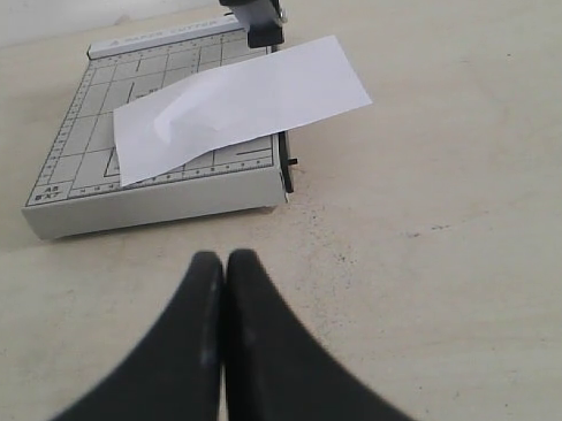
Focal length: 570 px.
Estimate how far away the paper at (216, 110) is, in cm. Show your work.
Real span: about 17.5 cm
Edge pixels: (116, 144), (350, 65)
Apparent span = sqrt((350 - 116)^2 + (144 - 65)^2) = 247 px
Distance = focal length * real span / apparent span = 570 * 17.5 / 247 = 40.4 cm
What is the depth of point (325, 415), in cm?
6.3
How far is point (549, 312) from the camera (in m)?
0.28
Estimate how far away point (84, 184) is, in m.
0.39
